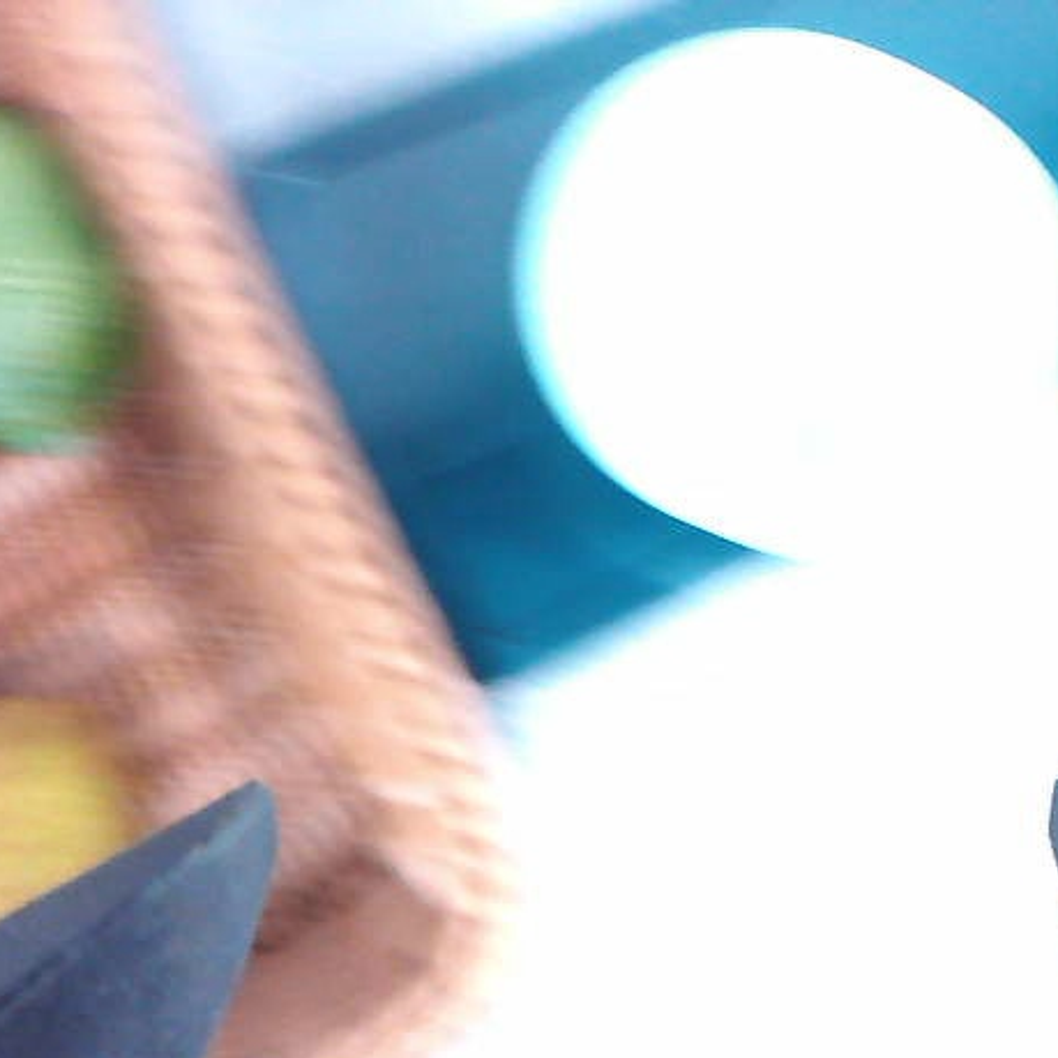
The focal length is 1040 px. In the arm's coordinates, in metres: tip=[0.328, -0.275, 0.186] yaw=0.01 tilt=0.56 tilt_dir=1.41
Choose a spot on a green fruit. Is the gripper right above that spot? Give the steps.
Green fruit: at (21, 305)
Where the gripper would land: (611, 781)
Gap right in the picture: about -0.126 m
Gap up in the picture: about 0.099 m
Picture right, in the arm's axes = (cos(yaw), sin(yaw)) = (cos(0.01), sin(0.01)) = (1.000, 0.010)
Picture up, in the arm's axes = (-sin(yaw), cos(yaw)) = (-0.010, 1.000)
Move = gap right * picture right + gap up * picture up = -0.126 * (1.000, 0.010) + 0.099 * (-0.010, 1.000) = (-0.127, 0.098) m
Target = tip + move = (0.328, -0.275) + (-0.127, 0.098) = (0.201, -0.177) m
Distance to move = sqrt((-0.127)^2 + 0.098^2) = 0.160 m
Lined up (within 0.02 m)? 0.160 >= 0.02, so no
